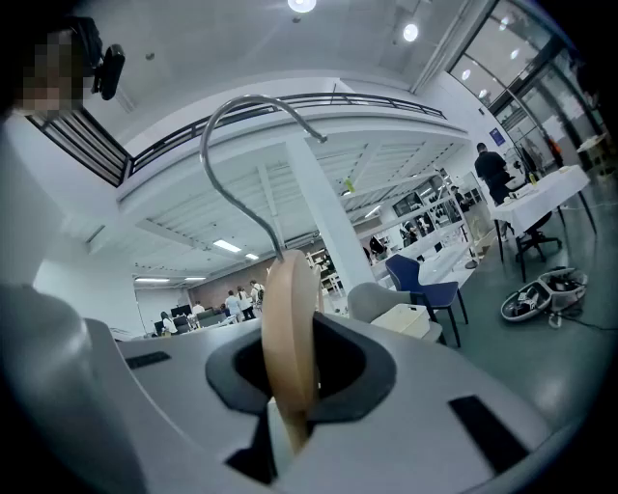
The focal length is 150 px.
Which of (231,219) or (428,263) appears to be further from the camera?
(231,219)

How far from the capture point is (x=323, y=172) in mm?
1310

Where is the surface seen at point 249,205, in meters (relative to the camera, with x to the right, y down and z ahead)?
(-1.117, -0.738, 2.640)

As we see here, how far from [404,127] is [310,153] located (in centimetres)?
176.2

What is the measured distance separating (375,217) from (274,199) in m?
3.646

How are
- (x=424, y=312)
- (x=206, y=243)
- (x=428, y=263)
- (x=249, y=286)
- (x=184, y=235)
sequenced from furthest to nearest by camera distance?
1. (x=249, y=286)
2. (x=206, y=243)
3. (x=184, y=235)
4. (x=428, y=263)
5. (x=424, y=312)

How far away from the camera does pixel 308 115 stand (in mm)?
1363

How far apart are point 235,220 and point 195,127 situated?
1885 mm

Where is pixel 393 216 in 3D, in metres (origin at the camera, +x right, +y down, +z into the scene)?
(3.059, -0.963, 4.743)

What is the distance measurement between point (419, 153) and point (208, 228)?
536.4 centimetres

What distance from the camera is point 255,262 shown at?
4.963 meters

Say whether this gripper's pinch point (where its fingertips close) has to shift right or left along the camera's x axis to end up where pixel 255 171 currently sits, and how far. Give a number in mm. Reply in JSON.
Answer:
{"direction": "left", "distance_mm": 753}

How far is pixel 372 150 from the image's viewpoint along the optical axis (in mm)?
2152

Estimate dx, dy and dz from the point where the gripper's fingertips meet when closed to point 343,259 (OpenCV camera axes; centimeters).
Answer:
(29.2, 7.3, 104.9)

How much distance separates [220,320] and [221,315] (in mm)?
146

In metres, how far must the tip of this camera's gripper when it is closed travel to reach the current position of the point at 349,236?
1.152

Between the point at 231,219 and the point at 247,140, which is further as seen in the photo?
the point at 231,219

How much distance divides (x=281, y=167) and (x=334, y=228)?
1.497 m

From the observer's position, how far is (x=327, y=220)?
3.970ft

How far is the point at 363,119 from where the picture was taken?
1586mm

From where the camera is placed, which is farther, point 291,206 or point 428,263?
point 291,206

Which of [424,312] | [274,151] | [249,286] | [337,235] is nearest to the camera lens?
[424,312]

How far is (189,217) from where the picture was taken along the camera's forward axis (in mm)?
2129

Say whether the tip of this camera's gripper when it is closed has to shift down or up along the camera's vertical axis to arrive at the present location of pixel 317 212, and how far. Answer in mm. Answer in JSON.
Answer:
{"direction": "up", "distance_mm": 328}

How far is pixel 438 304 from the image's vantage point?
32.12 inches

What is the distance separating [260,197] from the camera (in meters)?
2.560

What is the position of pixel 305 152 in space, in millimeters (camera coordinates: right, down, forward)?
(-24, -920, 1342)
